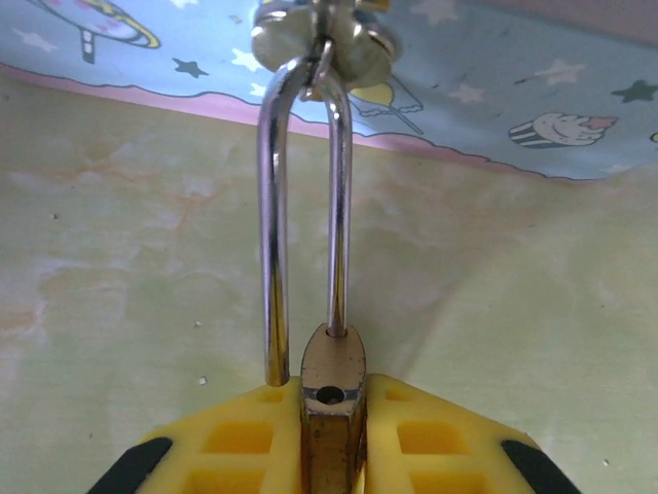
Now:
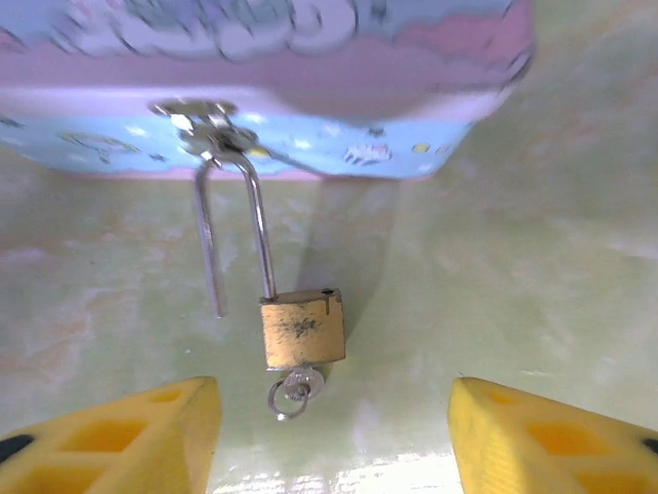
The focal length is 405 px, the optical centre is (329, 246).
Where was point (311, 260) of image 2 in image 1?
[409, 263]
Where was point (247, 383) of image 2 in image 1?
hidden
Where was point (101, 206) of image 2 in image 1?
[81, 125]
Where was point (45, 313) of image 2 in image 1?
out of view
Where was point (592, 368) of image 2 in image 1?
out of view
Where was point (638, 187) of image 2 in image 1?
out of view
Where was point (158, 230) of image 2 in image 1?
[174, 178]
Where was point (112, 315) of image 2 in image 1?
[81, 307]
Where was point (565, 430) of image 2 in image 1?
on the gripper
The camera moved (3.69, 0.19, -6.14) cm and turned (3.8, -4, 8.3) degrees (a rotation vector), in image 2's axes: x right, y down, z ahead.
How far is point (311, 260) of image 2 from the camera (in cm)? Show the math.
Match in image 1: (409, 263)
Lens distortion: small
With the camera's turn undone = (409, 263) rotated by (-3.8, 4, -8.3) degrees = (443, 276)
Parallax in x = 443 - 311 = 132 px
Pixels from centre = 443 - 329 = 114 px
Depth = (focal length * move right - pixels from centre * move ahead) / parallax = (405 * 3.69 - 114 * (-6.14)) / 132 = (1494.45 - (-699.96)) / 132 = 2194.41 / 132 = 16.6 cm
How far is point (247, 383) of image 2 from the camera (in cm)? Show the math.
Match in image 1: hidden, so can't triangulate
Depth: about 15.8 cm
